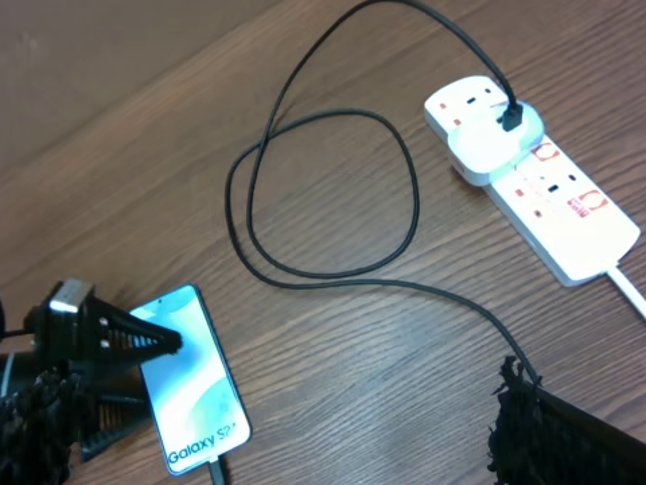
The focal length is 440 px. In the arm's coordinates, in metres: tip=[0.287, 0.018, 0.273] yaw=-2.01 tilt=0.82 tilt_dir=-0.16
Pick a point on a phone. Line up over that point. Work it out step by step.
Phone: pixel (198, 410)
Where the gripper would land: (391, 400)
Error right in the picture ≈ -0.170 m
Error up in the picture ≈ -0.010 m
Picture right, in the arm's axes = (cos(yaw), sin(yaw)) = (cos(-2.01), sin(-2.01)) = (-0.425, -0.905)
Picture up, in the arm's axes = (-sin(yaw), cos(yaw)) = (0.905, -0.425)
Move = error right * picture right + error up * picture up = -0.170 * (-0.425, -0.905) + (-0.010) * (0.905, -0.425) = (0.063, 0.158) m
Goal = tip + move = (0.287, 0.018) + (0.063, 0.158) = (0.350, 0.176) m
Distance to move = sqrt(0.063^2 + 0.158^2) = 0.170 m
Lined up before the move (within 0.02 m)? 0.170 >= 0.02, so no
